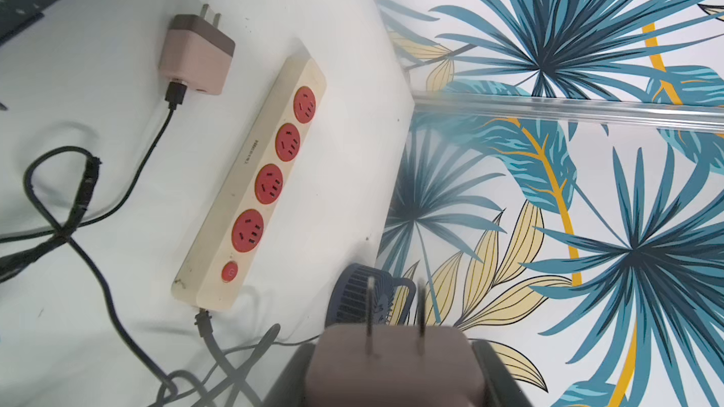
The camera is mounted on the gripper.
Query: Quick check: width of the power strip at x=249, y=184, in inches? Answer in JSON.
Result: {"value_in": 2.0}
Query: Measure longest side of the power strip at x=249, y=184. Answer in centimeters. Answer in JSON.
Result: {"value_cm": 24.7}
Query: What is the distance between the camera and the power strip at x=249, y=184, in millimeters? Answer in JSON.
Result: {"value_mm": 310}
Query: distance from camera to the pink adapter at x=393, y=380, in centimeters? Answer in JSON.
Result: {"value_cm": 7.3}
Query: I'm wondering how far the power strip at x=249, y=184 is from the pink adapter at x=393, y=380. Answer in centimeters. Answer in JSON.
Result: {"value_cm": 27.1}
